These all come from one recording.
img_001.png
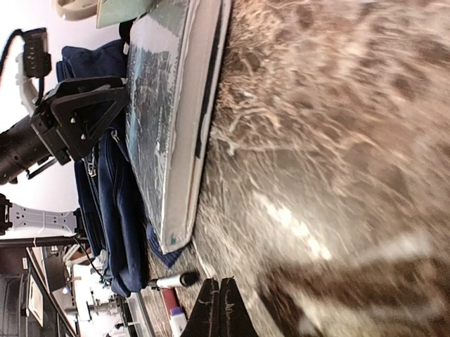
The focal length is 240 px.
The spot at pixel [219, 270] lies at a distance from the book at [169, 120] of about 8.2 centimeters.
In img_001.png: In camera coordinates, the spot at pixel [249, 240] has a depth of 9.7 centimeters.
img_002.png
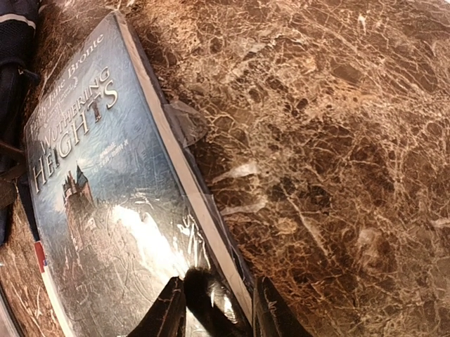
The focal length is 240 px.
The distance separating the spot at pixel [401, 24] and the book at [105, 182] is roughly 17.4 centimeters.
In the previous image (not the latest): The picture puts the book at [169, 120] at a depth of 11.0 centimeters.
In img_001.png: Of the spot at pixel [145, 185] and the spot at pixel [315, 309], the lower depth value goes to the spot at pixel [315, 309].
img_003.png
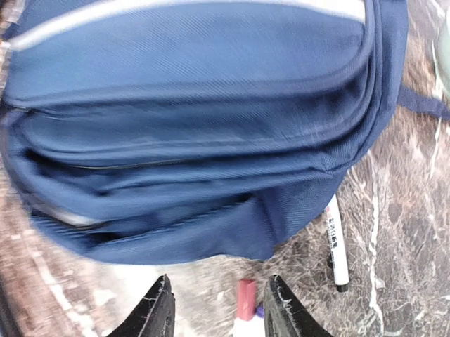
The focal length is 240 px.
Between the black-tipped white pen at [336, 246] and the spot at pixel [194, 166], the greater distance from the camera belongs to the black-tipped white pen at [336, 246].
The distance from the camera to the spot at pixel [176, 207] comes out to 12.0 centimeters.
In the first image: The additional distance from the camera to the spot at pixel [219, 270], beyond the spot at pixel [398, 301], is 8.1 centimeters.
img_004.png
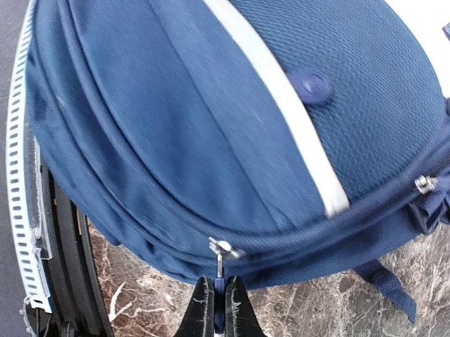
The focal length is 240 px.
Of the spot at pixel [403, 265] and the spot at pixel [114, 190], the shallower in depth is the spot at pixel [114, 190].
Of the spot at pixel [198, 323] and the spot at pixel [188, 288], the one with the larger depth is the spot at pixel [188, 288].
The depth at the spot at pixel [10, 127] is 21.8 centimeters.
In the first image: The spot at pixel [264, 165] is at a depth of 8.7 centimeters.
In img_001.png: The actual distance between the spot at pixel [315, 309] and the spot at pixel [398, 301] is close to 3.0 centimeters.
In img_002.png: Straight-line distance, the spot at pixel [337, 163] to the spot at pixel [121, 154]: 10.1 centimeters.
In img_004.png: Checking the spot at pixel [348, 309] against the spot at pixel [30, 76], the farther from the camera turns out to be the spot at pixel [348, 309].
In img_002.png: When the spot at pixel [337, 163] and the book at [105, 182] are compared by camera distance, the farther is the book at [105, 182].
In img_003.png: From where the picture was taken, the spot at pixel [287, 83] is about 9.9 centimeters away.
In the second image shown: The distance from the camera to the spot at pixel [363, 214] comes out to 8.7 centimeters.
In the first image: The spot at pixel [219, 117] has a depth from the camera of 11.3 centimeters.
